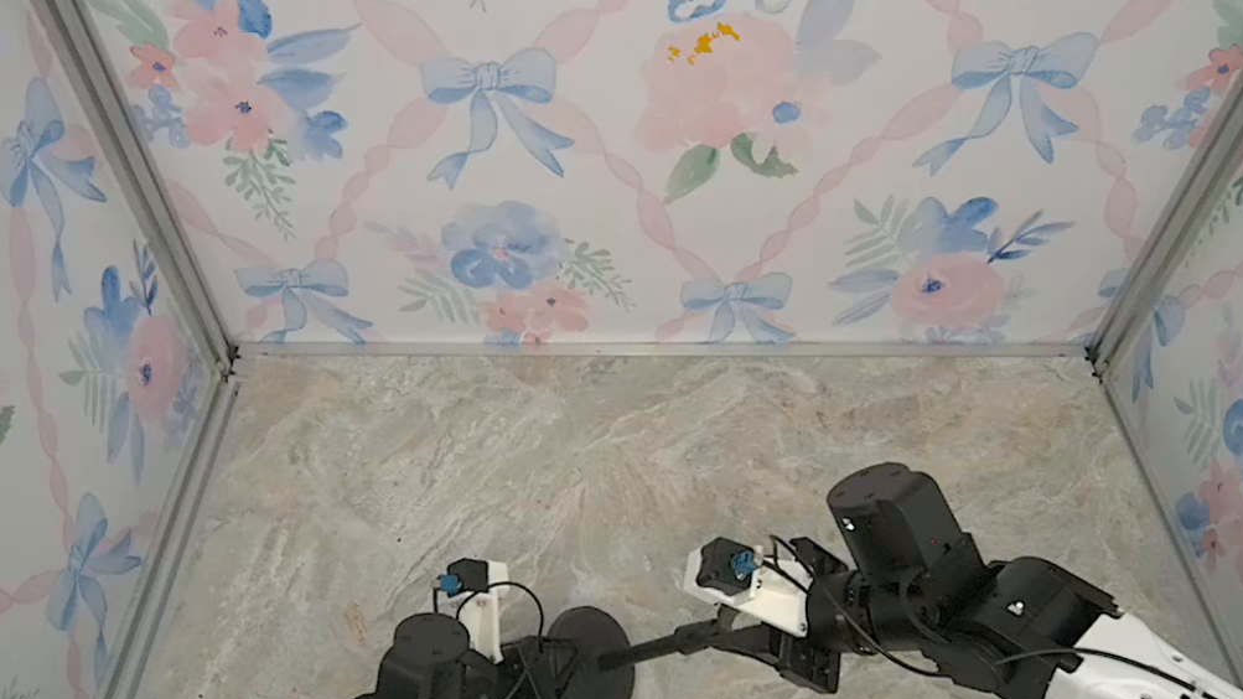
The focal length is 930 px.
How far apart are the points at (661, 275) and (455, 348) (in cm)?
29.9
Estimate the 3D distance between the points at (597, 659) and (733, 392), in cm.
45.8
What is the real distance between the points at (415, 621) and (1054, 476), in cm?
79.7
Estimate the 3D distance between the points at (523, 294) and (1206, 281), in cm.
81.3
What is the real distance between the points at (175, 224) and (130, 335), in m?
0.144
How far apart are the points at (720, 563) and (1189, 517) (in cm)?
78.3
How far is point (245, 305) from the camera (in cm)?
121.4
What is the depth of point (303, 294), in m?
1.199
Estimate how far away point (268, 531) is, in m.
1.057
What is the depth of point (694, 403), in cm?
117.9
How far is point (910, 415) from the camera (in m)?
1.168
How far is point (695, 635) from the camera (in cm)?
77.5
